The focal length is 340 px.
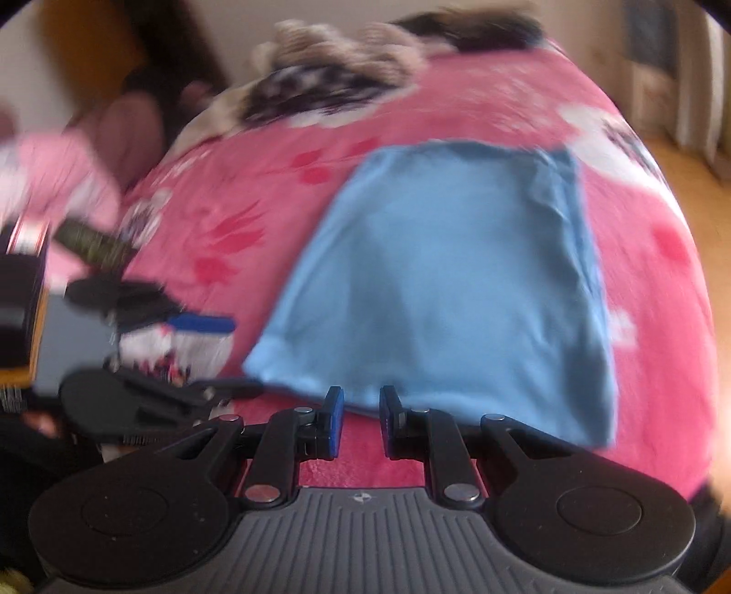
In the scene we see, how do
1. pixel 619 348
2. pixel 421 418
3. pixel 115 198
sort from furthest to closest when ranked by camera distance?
pixel 115 198 → pixel 619 348 → pixel 421 418

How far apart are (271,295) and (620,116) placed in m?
0.567

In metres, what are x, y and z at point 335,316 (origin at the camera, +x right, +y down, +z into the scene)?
(-0.020, 0.002, 0.252)

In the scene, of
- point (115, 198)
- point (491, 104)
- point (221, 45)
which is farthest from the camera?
point (221, 45)

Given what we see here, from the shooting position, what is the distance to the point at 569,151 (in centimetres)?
26.8

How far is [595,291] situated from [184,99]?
45.40 inches

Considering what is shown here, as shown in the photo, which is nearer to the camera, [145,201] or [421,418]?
[421,418]

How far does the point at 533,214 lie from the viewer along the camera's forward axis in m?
0.240

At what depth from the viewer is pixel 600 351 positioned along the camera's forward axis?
0.538 ft

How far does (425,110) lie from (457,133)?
0.111m

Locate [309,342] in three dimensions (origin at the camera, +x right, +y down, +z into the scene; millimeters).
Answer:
(-40, 21, 249)

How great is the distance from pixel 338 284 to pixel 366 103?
46.1 cm

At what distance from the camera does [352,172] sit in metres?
0.395

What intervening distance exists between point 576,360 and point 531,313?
4.3 cm

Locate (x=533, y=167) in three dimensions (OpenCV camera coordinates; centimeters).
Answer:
(16.1, -13.8, 26.8)

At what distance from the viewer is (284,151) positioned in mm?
493

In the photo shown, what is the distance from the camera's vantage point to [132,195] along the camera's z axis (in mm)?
610

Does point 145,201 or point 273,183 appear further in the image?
point 145,201

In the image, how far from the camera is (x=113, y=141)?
21.18 inches

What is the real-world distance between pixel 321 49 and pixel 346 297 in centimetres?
54.0

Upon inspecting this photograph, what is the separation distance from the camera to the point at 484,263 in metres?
0.231

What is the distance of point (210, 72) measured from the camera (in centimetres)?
170.3

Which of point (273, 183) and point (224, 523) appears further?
point (273, 183)
